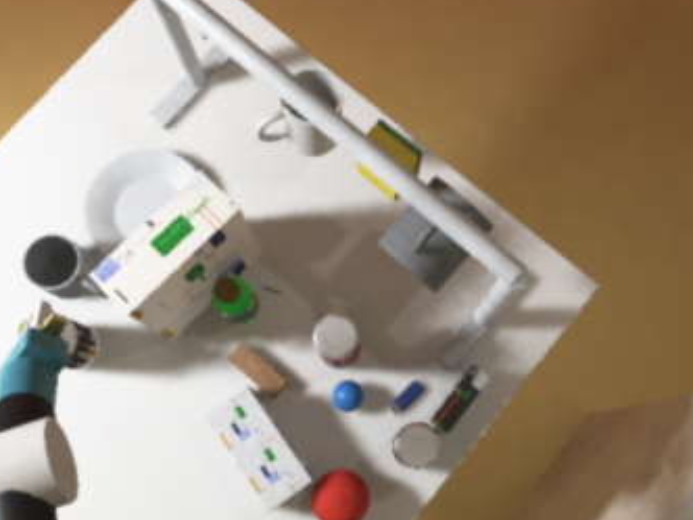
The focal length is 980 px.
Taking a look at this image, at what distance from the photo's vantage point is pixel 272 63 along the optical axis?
100.1 cm

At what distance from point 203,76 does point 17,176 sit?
277 millimetres

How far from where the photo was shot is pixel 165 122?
1.318 metres

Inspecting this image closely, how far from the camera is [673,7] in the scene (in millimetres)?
2297

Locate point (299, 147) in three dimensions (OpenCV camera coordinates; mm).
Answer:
(-55, -135, 1178)

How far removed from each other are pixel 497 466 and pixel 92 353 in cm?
111.4

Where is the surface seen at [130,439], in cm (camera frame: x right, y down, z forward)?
(-26.8, 22.4, 125.1)

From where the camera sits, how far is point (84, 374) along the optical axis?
126.8 centimetres

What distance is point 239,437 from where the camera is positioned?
1174 mm

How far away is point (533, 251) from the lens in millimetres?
1283

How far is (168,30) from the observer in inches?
45.26

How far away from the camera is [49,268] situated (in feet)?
4.238

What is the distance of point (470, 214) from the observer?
3.420 feet

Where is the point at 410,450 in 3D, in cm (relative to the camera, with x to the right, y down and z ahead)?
(7.3, 21.4, 110.7)
